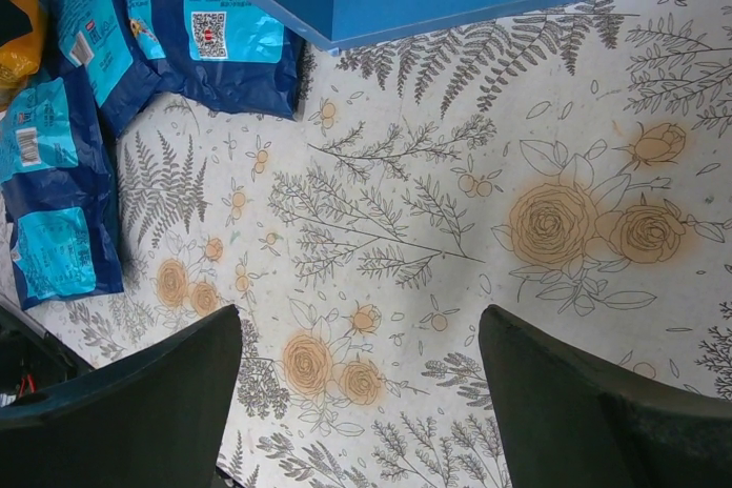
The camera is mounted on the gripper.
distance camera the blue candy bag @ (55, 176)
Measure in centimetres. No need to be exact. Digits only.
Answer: 38
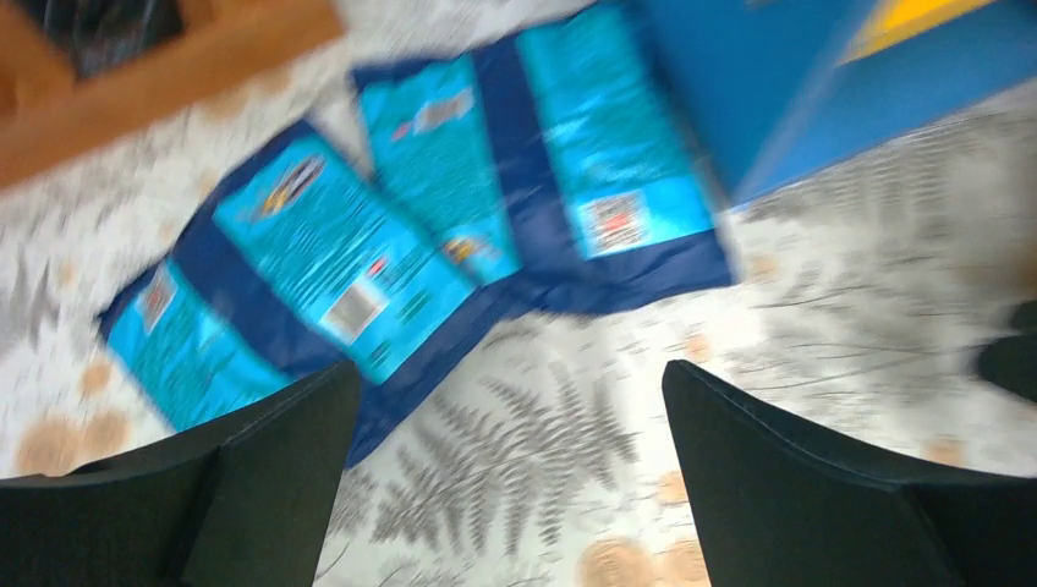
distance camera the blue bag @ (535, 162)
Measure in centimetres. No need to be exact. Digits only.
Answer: 29
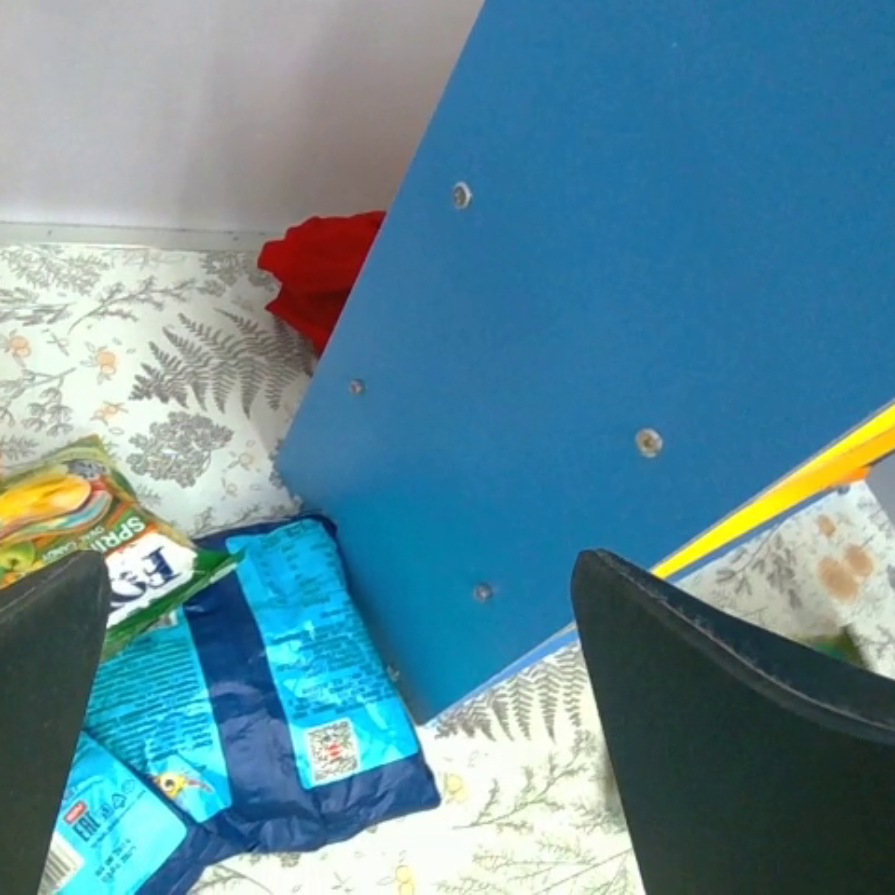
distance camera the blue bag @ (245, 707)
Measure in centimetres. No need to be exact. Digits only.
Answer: 42
